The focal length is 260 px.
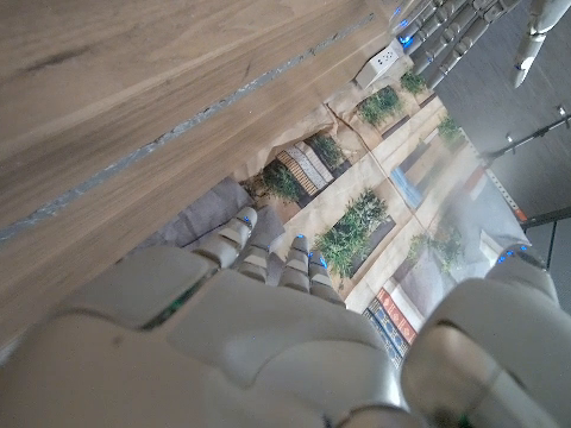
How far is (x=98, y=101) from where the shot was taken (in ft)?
0.611

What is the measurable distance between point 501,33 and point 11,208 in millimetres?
2158

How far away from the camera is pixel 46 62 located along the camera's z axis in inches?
5.75

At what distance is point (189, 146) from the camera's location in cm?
33.3

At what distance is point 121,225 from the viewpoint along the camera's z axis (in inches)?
14.17

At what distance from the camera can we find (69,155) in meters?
0.205

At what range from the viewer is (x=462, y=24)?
1.080 feet

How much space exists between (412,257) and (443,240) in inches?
5.62

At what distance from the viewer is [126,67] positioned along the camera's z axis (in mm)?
181

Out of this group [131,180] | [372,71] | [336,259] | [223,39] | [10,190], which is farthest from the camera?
[372,71]

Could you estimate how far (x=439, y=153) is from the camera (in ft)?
2.750

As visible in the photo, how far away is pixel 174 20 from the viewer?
17.9 cm

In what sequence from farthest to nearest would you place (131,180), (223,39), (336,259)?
(336,259)
(131,180)
(223,39)

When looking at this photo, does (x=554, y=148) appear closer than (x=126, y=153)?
No

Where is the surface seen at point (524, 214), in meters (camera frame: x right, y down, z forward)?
(1.979, 0.003, 1.960)

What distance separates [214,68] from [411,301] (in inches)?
23.94

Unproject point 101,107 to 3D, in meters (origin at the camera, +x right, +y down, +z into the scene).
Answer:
(-0.118, -0.064, 0.191)

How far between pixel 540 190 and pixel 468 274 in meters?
1.810

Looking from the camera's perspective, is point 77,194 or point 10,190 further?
point 77,194

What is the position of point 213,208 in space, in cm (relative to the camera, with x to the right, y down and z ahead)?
(-13.7, -0.9, 54.1)

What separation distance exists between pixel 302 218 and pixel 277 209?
58mm

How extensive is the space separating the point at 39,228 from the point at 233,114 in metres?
0.217

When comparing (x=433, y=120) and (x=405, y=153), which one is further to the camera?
(x=433, y=120)
